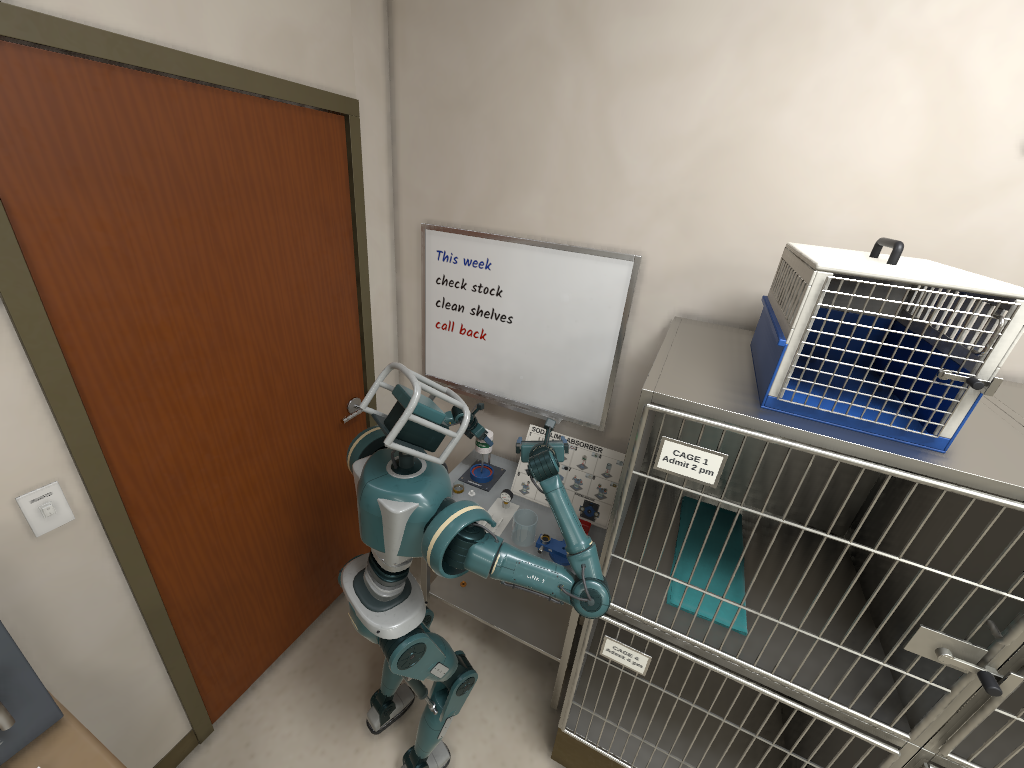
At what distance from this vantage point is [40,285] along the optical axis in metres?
0.89

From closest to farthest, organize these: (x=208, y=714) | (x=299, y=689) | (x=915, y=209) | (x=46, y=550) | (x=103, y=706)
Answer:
(x=46, y=550)
(x=915, y=209)
(x=103, y=706)
(x=208, y=714)
(x=299, y=689)

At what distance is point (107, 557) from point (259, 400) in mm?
560

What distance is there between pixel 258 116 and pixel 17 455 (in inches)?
40.39

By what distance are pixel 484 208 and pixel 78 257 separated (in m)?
1.16

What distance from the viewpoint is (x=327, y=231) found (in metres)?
1.51

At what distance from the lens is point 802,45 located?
1.09 meters

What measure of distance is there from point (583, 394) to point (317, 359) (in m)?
1.05

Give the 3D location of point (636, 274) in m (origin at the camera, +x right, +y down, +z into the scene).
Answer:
(0.427, -0.376, 1.448)

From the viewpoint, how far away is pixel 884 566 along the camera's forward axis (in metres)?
1.19

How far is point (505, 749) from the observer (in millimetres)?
1643

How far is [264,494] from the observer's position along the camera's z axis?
156.2cm

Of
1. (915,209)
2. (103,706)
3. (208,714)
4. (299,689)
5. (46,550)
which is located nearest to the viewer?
(46,550)

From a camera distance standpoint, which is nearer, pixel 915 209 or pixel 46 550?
pixel 46 550

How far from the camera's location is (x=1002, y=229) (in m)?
1.05

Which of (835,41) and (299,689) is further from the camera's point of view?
(299,689)

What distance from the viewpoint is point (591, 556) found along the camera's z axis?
93.8cm

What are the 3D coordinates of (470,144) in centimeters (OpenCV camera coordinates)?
(-15.2, -87.7, 154.5)

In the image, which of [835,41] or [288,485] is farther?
[288,485]

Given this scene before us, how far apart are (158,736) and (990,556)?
2.38 meters

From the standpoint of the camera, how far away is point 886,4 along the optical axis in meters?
1.00

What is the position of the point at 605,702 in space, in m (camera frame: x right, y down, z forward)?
(0.338, 1.153, 1.527)

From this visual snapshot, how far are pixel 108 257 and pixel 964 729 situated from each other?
2102mm
